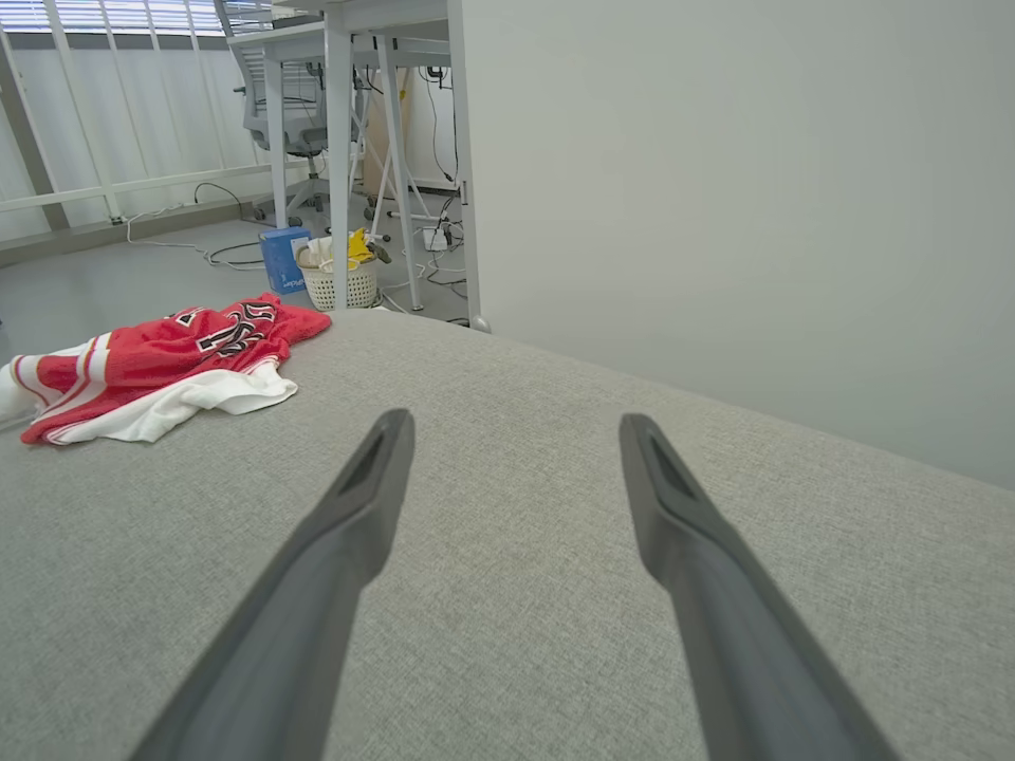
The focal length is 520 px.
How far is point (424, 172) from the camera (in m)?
3.166
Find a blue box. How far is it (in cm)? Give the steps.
Pixel: (280, 241)
Edge pixels: (284, 229), (292, 292)
Size in the image = √((292 - 284)² + (292 - 229)²) = 64 px
Real size ≈ 20.7 cm
Depth = focal length · real size / size in the image = 520 · 20.7 / 64 = 168.2 cm
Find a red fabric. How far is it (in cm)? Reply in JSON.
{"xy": [134, 360], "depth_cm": 37.4}
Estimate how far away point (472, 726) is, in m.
0.184
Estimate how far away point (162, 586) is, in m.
0.250
